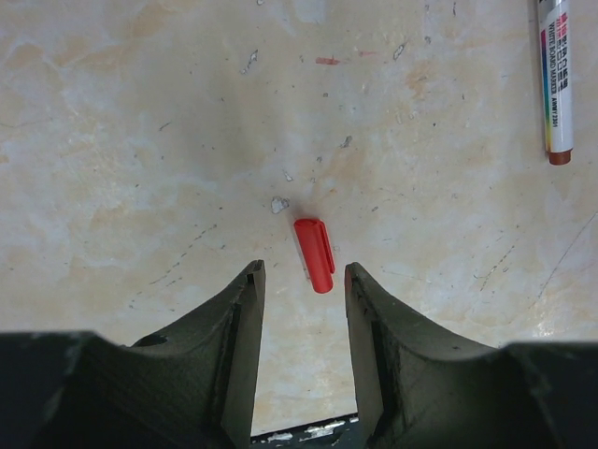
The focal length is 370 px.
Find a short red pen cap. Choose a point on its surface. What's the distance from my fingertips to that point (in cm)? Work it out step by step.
Where the fingertips would meet: at (306, 272), depth ~ 14.9 cm
Short red pen cap: at (316, 255), depth ~ 18.2 cm
Ahead = object depth - fingertip depth = 18.2 - 14.9 = 3.3 cm
Right of the fingertips ~ 0.5 cm
Down from the fingertips ~ -0.4 cm
Total distance = sqrt(ahead**2 + right**2 + down**2) = sqrt(3.3**2 + 0.5**2 + (-0.4)**2) = 3.4 cm
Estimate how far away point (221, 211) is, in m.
0.175
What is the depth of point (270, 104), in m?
0.156
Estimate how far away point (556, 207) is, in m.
0.194
